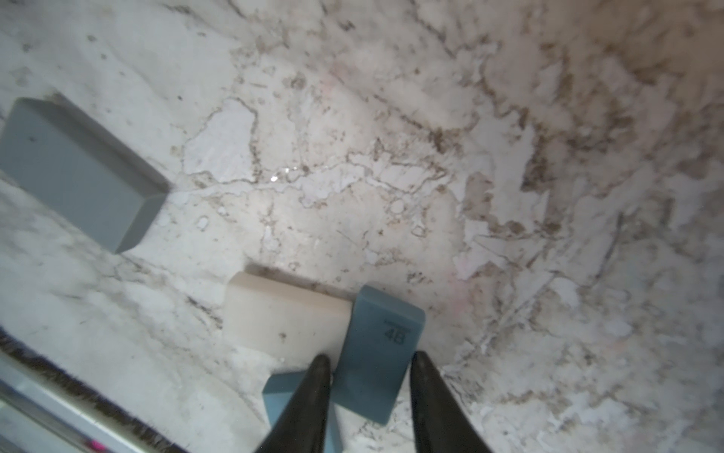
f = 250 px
- When shrinking the frame from the right edge only, which survives the crop longest, the white eraser at (x=287, y=321) or the grey eraser at (x=66, y=161)?
- The grey eraser.
- If a grasp were aimed at the exact centre of this view, on which side of the grey eraser at (x=66, y=161) would the gripper close, right or left?
- Right.
